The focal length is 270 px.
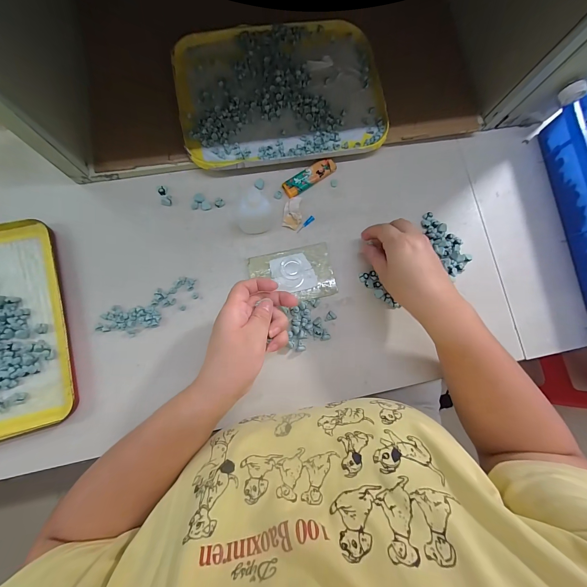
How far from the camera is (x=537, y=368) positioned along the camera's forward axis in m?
1.083

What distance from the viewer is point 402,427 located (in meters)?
0.241

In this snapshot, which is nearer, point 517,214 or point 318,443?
point 318,443

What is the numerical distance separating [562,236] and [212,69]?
1.790 ft

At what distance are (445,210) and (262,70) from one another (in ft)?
1.054

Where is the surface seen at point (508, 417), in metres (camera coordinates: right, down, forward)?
(0.211, 0.122, 0.268)

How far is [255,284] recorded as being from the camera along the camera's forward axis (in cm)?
29.0

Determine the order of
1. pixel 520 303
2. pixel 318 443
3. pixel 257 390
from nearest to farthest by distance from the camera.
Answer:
1. pixel 318 443
2. pixel 257 390
3. pixel 520 303

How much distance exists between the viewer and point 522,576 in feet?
0.490

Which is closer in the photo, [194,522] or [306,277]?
[194,522]

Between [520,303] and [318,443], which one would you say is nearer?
[318,443]

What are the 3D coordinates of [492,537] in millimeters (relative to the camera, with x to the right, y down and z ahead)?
(122, 149, 167)

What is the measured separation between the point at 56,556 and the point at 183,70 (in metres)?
0.541

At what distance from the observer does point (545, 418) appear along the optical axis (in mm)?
267

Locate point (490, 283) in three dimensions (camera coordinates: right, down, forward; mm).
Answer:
(270, -14, 374)

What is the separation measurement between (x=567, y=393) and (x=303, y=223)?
1321mm

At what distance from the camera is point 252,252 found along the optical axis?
1.180 feet

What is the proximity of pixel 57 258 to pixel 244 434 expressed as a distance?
1.009 feet

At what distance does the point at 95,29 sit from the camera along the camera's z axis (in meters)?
0.370

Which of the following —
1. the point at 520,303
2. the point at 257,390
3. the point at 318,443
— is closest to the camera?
the point at 318,443

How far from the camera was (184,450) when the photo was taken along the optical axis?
24.2 cm

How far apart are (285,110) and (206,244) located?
212 mm

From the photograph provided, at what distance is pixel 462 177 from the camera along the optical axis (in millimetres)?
400
